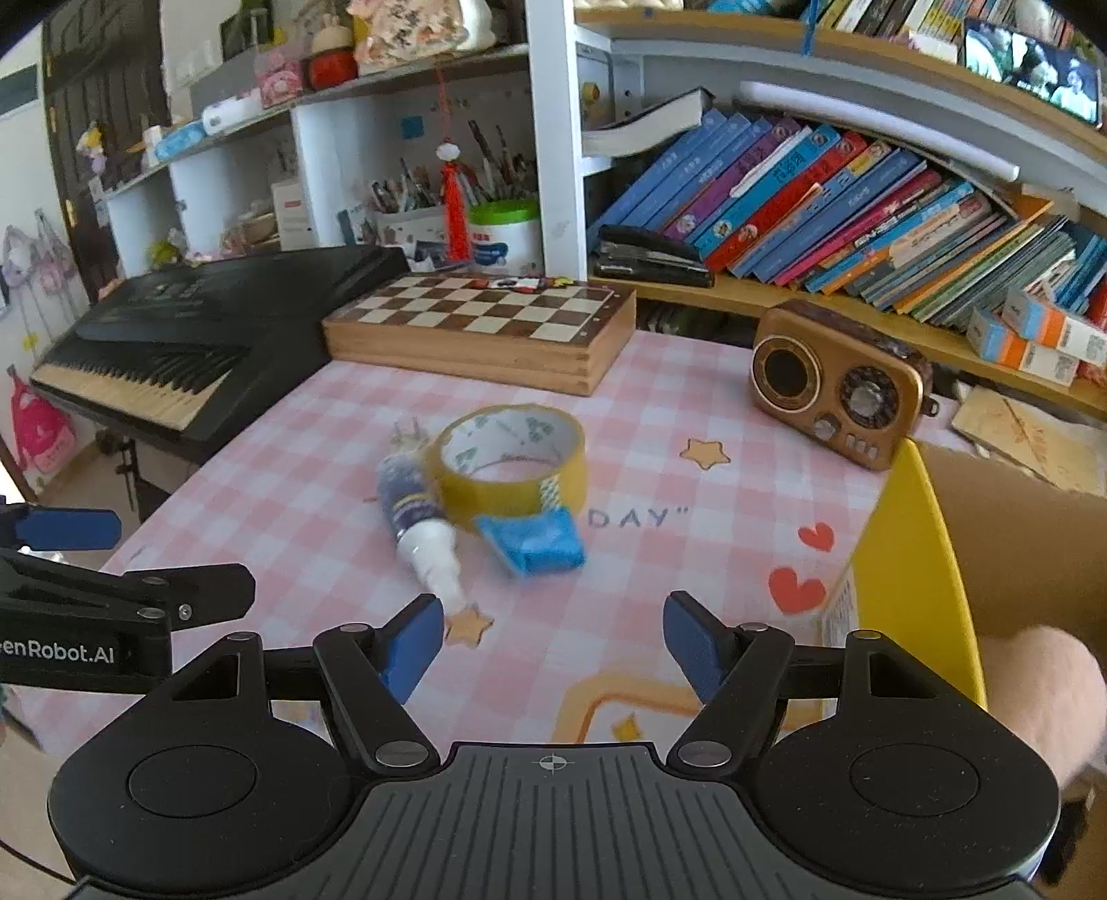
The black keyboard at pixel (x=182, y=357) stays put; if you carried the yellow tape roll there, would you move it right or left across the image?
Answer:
left
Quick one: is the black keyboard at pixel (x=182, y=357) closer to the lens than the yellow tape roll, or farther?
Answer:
farther
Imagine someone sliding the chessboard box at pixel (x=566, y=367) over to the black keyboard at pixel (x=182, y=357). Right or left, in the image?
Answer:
left
